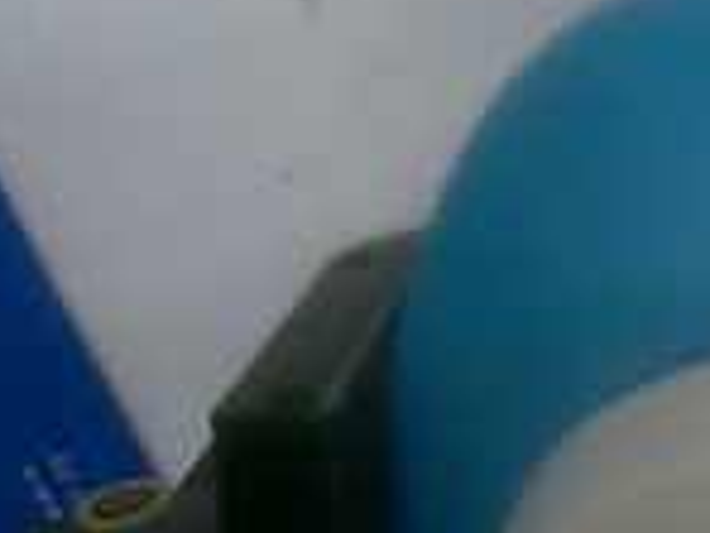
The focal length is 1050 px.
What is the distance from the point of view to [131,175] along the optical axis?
0.25 metres

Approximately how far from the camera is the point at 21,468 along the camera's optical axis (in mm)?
235

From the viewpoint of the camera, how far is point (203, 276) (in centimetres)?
25.4

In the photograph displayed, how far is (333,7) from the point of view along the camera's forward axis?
229mm

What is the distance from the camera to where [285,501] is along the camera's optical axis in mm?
79

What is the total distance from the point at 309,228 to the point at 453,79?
4.7 centimetres

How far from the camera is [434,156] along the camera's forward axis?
0.759 feet

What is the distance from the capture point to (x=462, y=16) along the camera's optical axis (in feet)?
0.73

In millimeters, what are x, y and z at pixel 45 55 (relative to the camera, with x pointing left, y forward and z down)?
(65, 251, -46)

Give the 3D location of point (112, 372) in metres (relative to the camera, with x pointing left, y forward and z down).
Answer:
(0.054, 0.267, 0.025)

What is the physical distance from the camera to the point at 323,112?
23.6cm

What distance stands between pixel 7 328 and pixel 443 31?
11.2 centimetres

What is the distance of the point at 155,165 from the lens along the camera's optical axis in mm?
250

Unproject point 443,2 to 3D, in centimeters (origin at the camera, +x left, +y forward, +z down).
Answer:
(-1.9, 22.2, -5.6)
